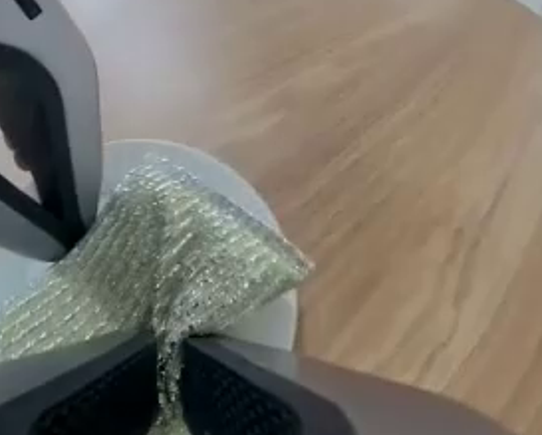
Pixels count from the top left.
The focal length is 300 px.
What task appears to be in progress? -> Handling a shiny, textured cloth over a plate
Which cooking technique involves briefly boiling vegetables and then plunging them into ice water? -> Blanching
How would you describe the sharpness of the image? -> The image is somewhat soft and blurry, with little fine detail.
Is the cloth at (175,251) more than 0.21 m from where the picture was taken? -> Nope.
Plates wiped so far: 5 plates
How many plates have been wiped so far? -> Five plates have been wiped so far.
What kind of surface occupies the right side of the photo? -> A light brown wood-grain surface
